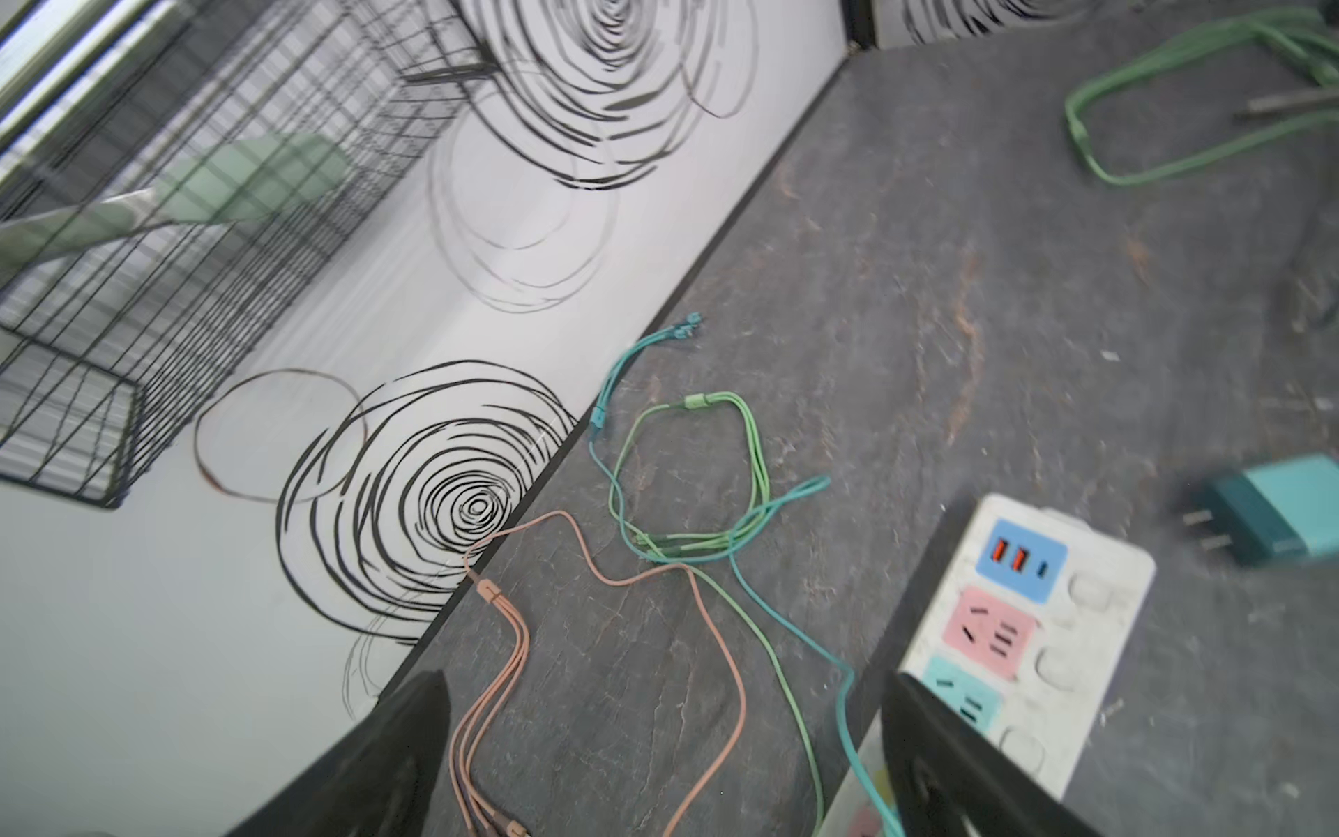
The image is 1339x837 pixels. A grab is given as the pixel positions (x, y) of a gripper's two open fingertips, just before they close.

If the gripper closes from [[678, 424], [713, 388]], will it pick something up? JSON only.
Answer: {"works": false, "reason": "off_balance"}

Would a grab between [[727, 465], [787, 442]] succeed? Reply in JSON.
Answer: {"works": true}

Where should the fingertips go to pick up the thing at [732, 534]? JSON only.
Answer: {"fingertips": [[739, 472], [780, 460]]}

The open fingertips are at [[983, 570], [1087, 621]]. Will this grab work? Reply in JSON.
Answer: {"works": false, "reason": "too_narrow"}

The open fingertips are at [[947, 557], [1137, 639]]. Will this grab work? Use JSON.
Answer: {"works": true}

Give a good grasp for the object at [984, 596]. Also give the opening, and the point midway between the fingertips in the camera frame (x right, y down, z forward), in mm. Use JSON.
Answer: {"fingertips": [[934, 583], [1119, 684]], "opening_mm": 90, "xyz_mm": [201, 108, 267]}

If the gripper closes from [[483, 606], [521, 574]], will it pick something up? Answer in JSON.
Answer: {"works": true}

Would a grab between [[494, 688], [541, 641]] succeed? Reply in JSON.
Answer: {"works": false, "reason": "slips"}

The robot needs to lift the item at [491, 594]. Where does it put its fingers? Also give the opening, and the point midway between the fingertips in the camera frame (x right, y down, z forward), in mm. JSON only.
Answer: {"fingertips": [[487, 628], [531, 584]], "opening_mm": 60, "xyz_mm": [-153, 166, 460]}

